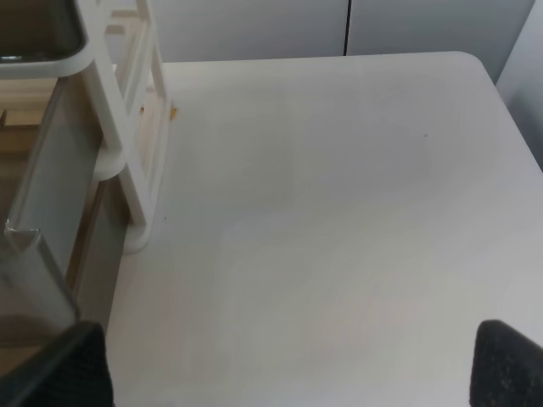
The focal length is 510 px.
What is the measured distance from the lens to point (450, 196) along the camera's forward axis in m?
0.492

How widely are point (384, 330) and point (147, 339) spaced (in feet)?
0.613

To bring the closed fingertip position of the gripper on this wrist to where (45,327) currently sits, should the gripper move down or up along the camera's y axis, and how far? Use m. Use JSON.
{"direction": "down", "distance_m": 0.037}

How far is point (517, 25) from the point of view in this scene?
2.429 ft

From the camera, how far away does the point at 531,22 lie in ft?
2.342

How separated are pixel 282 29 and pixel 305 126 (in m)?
0.242

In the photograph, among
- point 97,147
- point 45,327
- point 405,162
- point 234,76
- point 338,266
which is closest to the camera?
point 45,327

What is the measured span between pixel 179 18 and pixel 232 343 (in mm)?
502

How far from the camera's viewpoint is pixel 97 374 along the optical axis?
0.115 meters

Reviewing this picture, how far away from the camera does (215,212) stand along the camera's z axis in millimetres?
488

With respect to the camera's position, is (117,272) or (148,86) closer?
(117,272)

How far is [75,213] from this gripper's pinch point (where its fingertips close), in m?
0.243

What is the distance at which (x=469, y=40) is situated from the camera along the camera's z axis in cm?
75.8

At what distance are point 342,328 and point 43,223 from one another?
0.237m

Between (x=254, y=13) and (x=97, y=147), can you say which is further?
(x=254, y=13)

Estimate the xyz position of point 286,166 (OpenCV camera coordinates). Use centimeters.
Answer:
(1.7, -4.2, 52.5)

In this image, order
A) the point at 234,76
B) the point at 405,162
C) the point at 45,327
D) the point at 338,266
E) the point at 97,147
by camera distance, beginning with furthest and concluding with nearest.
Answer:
the point at 234,76 > the point at 405,162 > the point at 338,266 > the point at 97,147 > the point at 45,327

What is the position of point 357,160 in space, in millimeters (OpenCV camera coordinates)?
(91, -48, 528)

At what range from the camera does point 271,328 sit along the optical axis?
0.407 meters

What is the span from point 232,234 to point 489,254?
225 millimetres

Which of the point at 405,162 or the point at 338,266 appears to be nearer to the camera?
the point at 338,266

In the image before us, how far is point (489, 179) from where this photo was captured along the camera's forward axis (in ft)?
1.653

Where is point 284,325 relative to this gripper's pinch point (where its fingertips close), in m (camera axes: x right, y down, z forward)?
(0.007, 0.064, 0.289)

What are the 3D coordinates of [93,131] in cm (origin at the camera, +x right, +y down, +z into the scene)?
(-12.5, -5.4, 36.6)

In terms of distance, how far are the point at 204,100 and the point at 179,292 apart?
0.851ft

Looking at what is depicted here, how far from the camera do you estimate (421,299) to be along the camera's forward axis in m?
0.419

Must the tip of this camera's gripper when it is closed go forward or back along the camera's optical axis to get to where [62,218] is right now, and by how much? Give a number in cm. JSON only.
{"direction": "forward", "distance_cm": 18.3}
